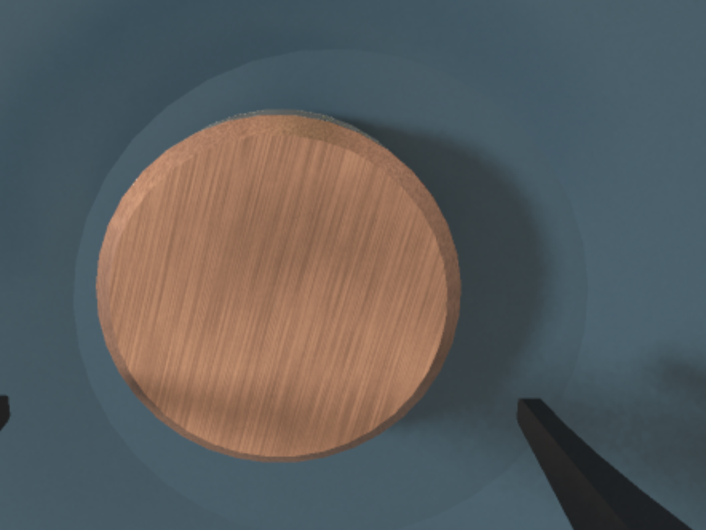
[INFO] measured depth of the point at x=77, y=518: 20.2 centimetres
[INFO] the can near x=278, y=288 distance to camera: 16.0 centimetres
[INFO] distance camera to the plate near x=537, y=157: 19.2 centimetres
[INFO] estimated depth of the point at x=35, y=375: 19.4 centimetres
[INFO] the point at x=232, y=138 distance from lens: 15.1 centimetres
